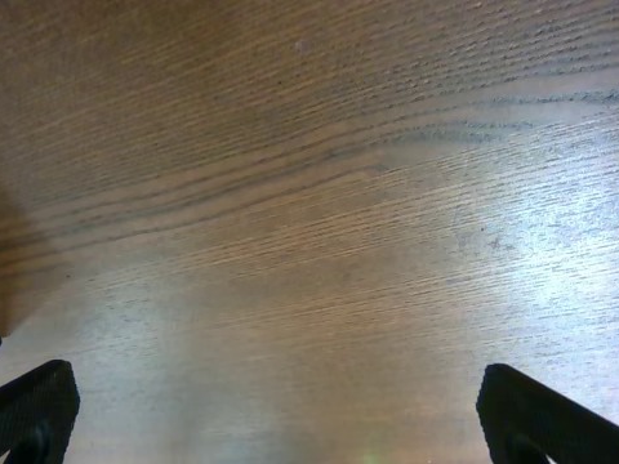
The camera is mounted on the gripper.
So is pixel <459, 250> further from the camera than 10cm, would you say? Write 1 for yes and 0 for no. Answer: 1
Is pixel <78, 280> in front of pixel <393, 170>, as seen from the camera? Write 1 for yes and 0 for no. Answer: 0
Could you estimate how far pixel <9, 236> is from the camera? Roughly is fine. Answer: The camera sees pixel <9, 236> at a depth of 22cm.
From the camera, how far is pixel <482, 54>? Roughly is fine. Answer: Seen from the camera, pixel <482, 54> lies at a depth of 17cm.
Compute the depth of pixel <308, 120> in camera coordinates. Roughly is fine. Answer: The camera's distance to pixel <308, 120> comes out to 18cm.
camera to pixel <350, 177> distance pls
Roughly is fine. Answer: As far as I can tell, pixel <350, 177> is 19cm from the camera.
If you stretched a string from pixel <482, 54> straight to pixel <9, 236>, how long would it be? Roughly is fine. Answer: Going straight from pixel <482, 54> to pixel <9, 236> covers 25cm.
